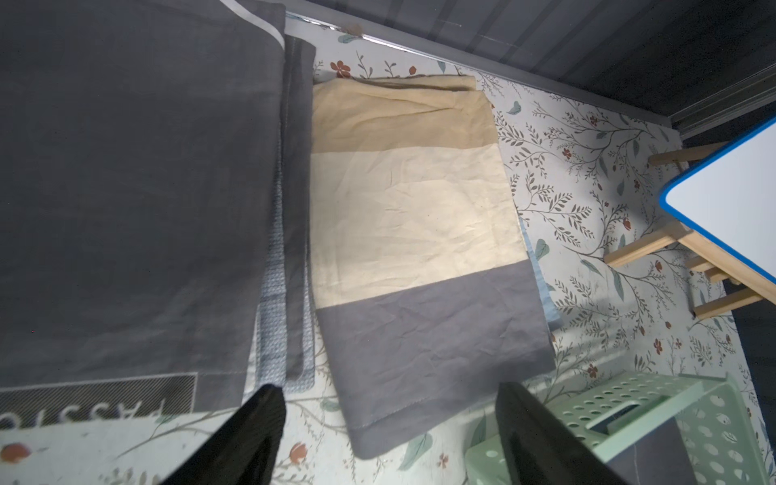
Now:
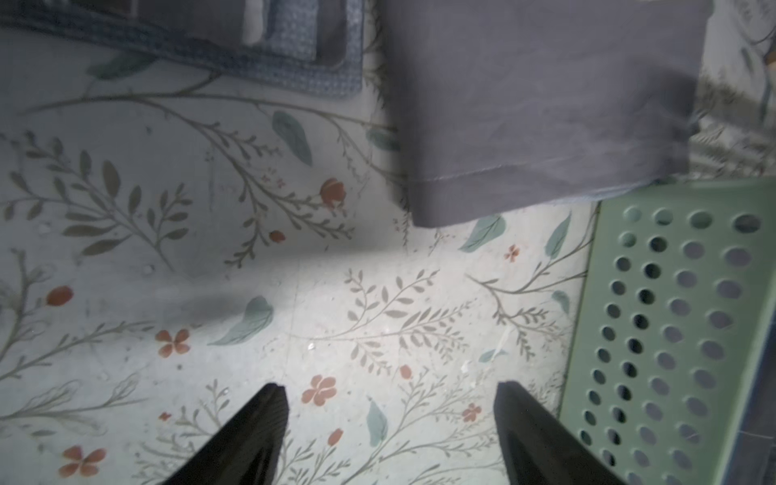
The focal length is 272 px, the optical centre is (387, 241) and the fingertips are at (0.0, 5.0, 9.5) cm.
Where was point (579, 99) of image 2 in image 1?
[457, 340]
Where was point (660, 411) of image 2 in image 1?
out of view
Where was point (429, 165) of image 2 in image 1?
[354, 418]
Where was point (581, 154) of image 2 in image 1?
[465, 377]
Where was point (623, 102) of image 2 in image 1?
[491, 330]
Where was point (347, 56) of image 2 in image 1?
[305, 367]
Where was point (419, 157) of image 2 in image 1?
[348, 414]
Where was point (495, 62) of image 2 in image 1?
[390, 347]
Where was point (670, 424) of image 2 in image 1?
out of view
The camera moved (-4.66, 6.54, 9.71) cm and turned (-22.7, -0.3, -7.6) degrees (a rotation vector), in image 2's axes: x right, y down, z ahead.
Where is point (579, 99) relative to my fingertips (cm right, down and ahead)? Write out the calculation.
Match in image 1: (457, 340)
Lens distortion: small, but non-square pixels can throw off triangulation
Estimated depth ~ 13.6 cm
Right of the camera ~ 9.7 cm
Down from the camera ~ -6.7 cm
Offset = (right, down, depth) - fingertips = (9.7, -6.7, 13.6) - (0.0, 5.0, 9.5) = (9.7, -11.7, 4.1) cm
Between the fingers? no
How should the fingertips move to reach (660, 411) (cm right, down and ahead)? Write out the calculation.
Match in image 1: out of view, so can't triangulate
Estimated depth ~ 15.3 cm
Right of the camera ~ 15.5 cm
Down from the camera ~ 9.0 cm
Offset = (right, down, depth) - fingertips = (15.5, 9.0, 15.3) - (0.0, 5.0, 9.5) = (15.5, 4.0, 5.8) cm
Between the fingers? no
